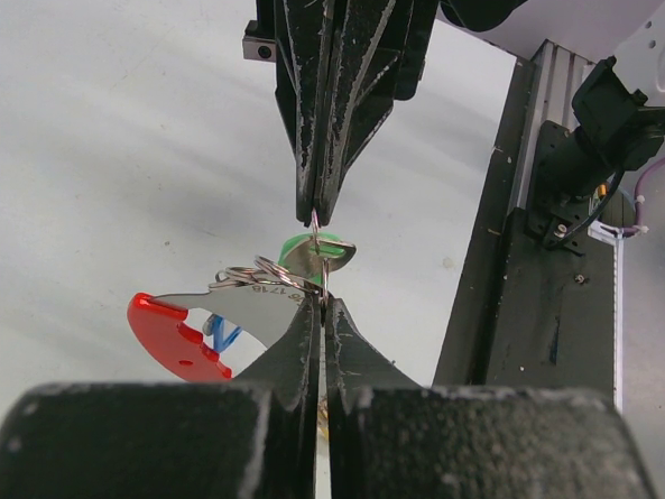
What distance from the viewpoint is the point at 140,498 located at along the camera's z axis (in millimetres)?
29

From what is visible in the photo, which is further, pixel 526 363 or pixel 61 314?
pixel 526 363

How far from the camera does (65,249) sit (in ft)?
1.113

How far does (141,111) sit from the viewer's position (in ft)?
1.406

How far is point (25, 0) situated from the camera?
46.7 cm

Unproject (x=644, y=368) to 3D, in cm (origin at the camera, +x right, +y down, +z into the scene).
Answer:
(29.5, 11.3, 41.2)

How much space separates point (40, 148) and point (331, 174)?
1.168 ft

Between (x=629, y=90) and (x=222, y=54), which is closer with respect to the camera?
(x=629, y=90)

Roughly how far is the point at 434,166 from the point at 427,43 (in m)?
0.318

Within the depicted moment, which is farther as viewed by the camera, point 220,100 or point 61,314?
point 220,100

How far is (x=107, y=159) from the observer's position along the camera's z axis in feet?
1.280

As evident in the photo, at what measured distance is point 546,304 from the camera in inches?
16.65

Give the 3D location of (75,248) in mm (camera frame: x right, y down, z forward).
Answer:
(-203, -1, 342)

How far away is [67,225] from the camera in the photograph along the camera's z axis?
0.350 meters

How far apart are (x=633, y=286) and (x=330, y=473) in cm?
51.6

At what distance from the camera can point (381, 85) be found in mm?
185

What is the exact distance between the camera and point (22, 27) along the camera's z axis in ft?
1.467

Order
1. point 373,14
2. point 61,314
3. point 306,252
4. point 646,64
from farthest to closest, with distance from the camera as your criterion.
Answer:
point 646,64
point 61,314
point 306,252
point 373,14

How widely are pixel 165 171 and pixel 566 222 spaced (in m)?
0.416

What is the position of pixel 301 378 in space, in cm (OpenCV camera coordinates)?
(-0.6, 2.4, 8.2)

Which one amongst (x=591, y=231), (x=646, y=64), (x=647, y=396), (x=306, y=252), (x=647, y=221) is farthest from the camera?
(x=647, y=221)

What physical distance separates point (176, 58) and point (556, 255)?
45.9 centimetres

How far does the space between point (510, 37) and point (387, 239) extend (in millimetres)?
496
